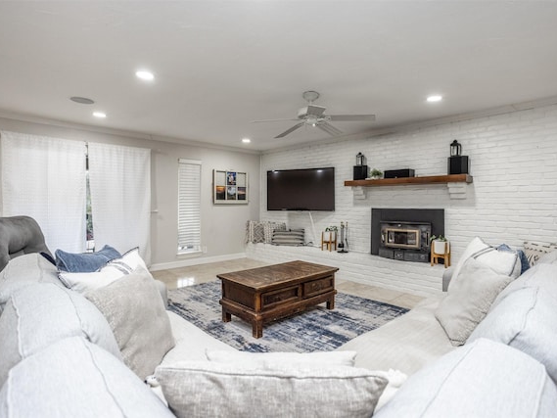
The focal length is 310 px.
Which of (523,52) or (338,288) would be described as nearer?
(523,52)

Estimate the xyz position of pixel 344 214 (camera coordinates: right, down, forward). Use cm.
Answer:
(117, 10, 552)

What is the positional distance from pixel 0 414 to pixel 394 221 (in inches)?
188

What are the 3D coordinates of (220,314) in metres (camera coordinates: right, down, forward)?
(-0.62, 1.14, 3.37)

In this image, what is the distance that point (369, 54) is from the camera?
2.42 metres

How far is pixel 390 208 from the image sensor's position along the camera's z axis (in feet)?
16.0

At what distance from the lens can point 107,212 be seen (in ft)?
15.9

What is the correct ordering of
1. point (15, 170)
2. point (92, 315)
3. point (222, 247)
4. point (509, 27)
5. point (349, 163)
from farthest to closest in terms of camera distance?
1. point (222, 247)
2. point (349, 163)
3. point (15, 170)
4. point (509, 27)
5. point (92, 315)

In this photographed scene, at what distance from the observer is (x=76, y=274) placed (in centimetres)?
152

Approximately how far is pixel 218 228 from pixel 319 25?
4867 mm

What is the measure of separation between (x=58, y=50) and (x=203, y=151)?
12.2 ft

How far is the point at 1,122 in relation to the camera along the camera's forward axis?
409 cm

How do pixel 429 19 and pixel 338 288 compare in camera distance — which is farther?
pixel 338 288

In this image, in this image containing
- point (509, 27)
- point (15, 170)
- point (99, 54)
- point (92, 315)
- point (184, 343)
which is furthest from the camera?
point (15, 170)

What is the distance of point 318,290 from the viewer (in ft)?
10.8

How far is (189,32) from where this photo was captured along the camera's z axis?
84.8 inches

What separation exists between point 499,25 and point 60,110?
4.59 metres

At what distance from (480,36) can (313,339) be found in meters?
2.68

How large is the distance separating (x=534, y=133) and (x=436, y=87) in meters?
1.52

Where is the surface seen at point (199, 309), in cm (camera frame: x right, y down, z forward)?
(-89, 114, 354)

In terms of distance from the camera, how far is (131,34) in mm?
2178

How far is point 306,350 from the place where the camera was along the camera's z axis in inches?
99.8
